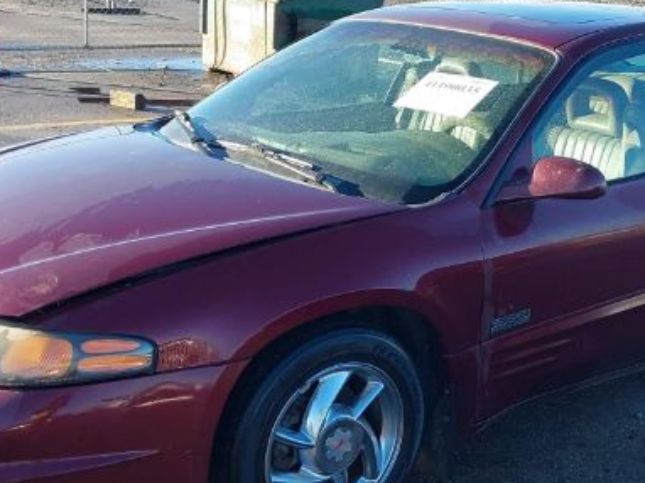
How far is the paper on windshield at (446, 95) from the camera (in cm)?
430.5
